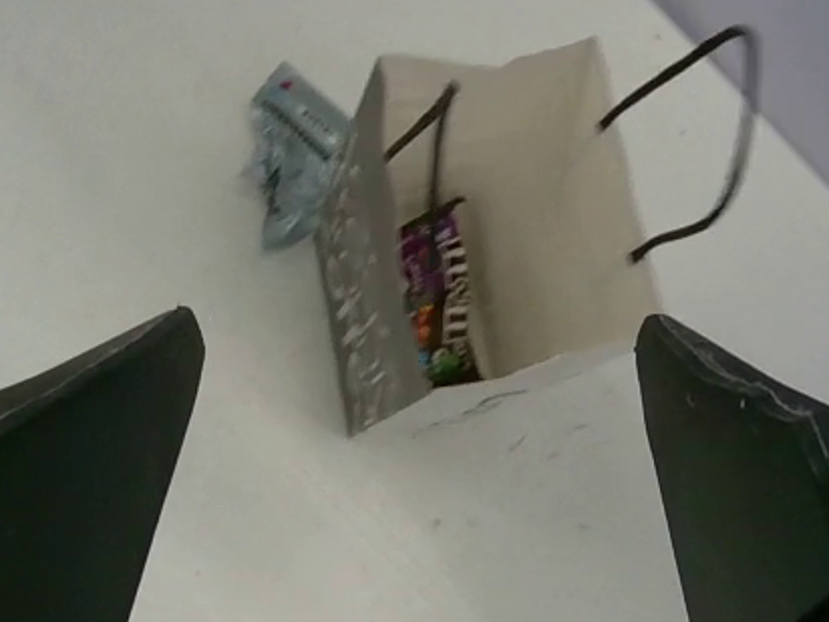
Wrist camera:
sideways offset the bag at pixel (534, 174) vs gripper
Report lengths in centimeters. Right by 4.7 centimeters
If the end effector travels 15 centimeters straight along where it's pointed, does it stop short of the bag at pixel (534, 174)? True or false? True
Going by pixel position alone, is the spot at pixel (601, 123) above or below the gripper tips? Above
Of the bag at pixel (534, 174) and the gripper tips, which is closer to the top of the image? The bag at pixel (534, 174)
